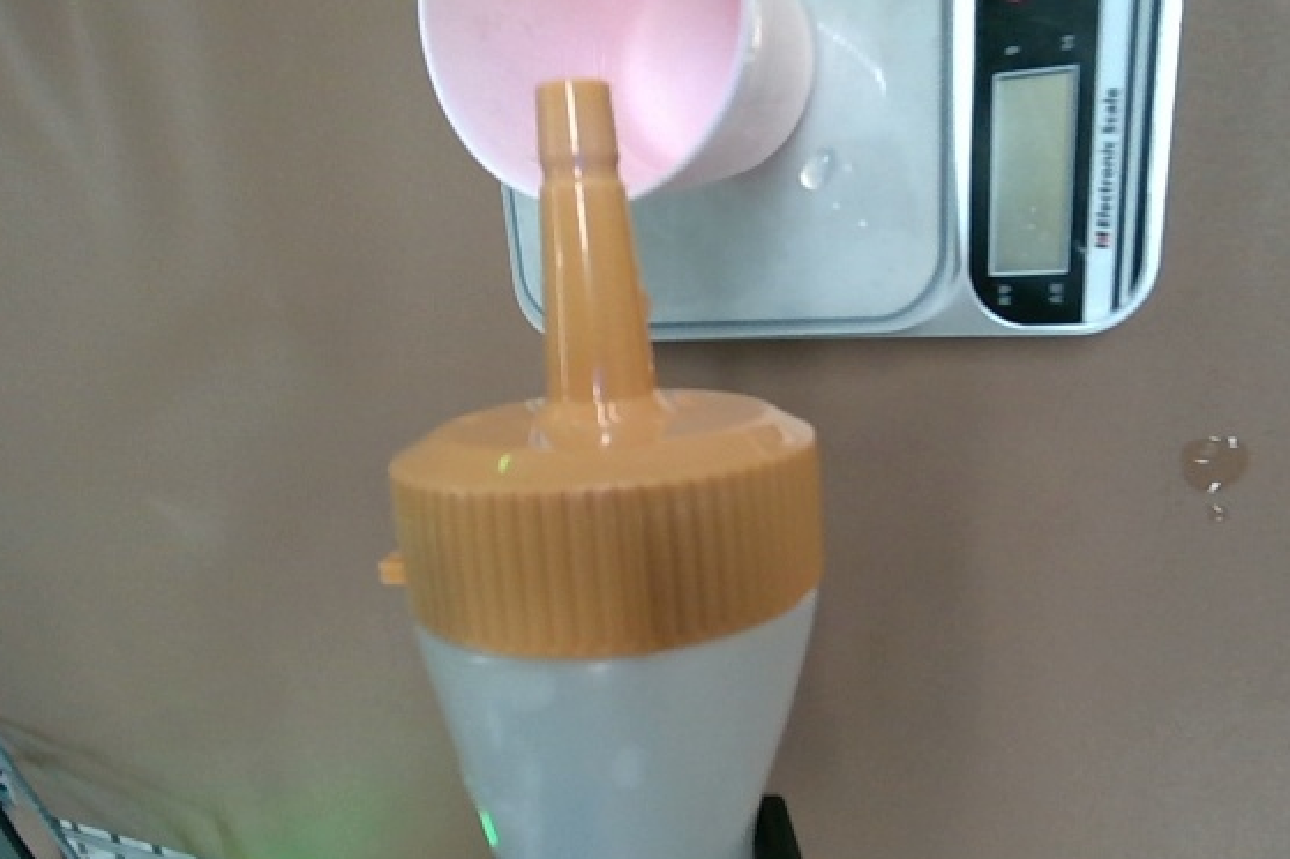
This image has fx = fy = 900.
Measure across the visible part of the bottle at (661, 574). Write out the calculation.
Real size ≈ 4.9 cm
Opposite edges: (405, 574), (818, 574)
Size in the image = 818 − 405 = 413 px
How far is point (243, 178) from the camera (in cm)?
37.5
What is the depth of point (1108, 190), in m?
0.245
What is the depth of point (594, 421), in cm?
10.6
